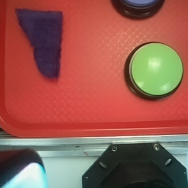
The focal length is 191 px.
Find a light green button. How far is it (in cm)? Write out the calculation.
Location: (156, 70)
Endpoints: (130, 69), (182, 69)
Apparent size = 182 - 130 = 52 px
Actual size ≈ 7.3 cm
Depth = focal length · actual size / apparent size = 191 · 7.3 / 52 = 26.8 cm
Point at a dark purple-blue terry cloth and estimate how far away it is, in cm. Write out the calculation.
Location: (43, 39)
Endpoints: (36, 65), (39, 10)
Apparent size = √((39 - 36)² + (65 - 10)²) = 55 px
Actual size ≈ 8.5 cm
Depth = focal length · actual size / apparent size = 191 · 8.5 / 55 = 29.5 cm
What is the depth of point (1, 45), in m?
0.284
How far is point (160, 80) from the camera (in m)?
0.263
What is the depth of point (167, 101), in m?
0.294
